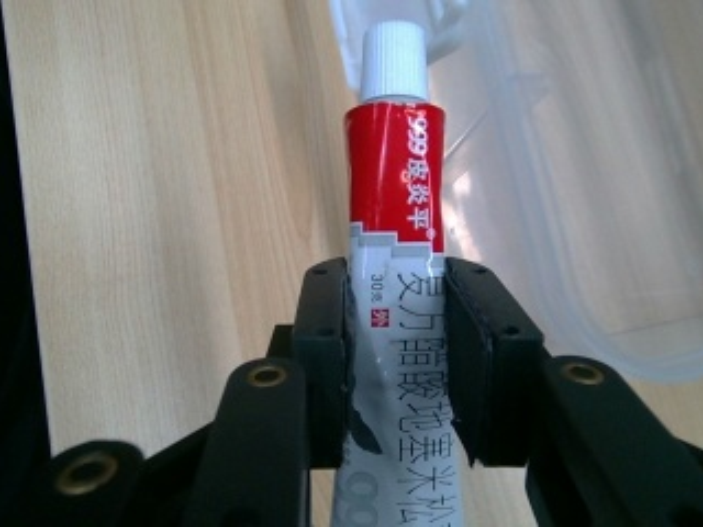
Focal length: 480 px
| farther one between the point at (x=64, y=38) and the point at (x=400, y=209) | the point at (x=64, y=38) |
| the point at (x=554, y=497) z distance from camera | 2.6 inches |
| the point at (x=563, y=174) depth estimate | 10.3 inches |
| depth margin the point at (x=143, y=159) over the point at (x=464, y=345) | 5.5 inches |
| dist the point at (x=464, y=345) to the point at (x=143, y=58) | 8.9 inches |
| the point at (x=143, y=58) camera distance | 9.2 inches |
